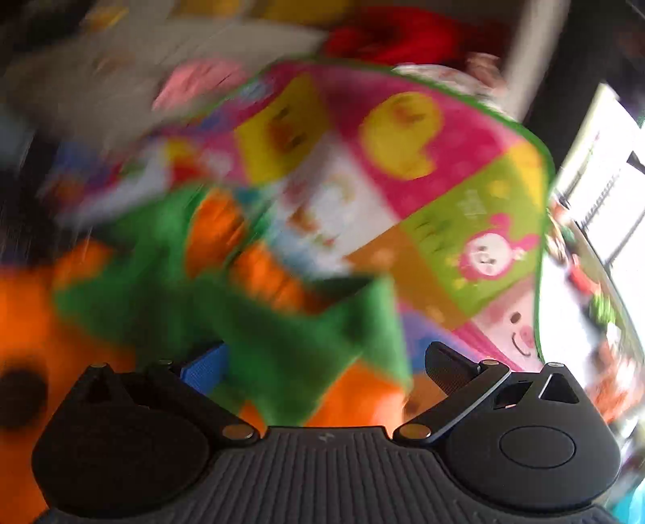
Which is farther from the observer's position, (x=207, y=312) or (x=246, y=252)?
(x=246, y=252)

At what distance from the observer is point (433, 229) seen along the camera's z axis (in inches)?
16.32

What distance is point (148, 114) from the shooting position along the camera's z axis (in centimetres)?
59.1

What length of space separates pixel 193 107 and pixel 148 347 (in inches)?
29.14

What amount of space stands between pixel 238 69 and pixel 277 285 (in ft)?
3.059

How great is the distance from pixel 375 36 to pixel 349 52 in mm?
98

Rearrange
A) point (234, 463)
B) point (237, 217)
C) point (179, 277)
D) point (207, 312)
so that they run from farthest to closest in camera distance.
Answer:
point (237, 217), point (179, 277), point (207, 312), point (234, 463)

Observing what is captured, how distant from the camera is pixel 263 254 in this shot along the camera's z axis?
0.193 m

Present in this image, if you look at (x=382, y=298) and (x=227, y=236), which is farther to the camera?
(x=227, y=236)

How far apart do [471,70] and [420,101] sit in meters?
0.411

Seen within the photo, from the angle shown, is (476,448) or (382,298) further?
(382,298)

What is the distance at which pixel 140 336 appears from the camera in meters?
0.147

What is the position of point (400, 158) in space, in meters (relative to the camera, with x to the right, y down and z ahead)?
(0.102, -0.159, 0.385)

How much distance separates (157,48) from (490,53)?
1407mm

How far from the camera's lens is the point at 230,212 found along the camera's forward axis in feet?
0.663

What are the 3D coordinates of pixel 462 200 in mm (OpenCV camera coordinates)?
(189, -100, 377)

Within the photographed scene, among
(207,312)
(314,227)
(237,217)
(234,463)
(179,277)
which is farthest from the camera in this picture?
(314,227)

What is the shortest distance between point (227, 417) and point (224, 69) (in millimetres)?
990

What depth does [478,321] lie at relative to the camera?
0.416 m

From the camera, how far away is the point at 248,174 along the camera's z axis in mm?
515

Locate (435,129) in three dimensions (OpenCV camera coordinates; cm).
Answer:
(14.5, -19.1, 34.7)

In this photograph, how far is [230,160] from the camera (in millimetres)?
523

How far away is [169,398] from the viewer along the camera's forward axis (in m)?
0.067
